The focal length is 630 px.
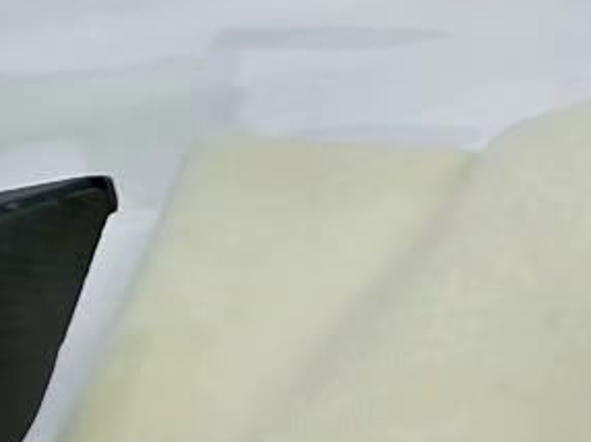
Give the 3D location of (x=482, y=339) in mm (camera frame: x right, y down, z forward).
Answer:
(28, 18, 94)

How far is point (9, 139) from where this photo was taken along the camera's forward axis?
0.211m

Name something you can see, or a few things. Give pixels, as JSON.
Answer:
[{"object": "shirt", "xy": [546, 348]}]

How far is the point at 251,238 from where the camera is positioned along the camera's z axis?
0.133 meters

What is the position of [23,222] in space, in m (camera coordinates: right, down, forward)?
(-0.033, 0.000, 0.086)

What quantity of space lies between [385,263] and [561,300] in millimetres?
33

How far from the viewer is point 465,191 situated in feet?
0.436

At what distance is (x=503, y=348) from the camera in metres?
0.092

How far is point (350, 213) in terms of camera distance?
134 millimetres

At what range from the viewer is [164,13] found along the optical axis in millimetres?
305

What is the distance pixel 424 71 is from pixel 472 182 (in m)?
0.091

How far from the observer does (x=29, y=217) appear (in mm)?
87

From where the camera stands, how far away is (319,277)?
11.8 cm
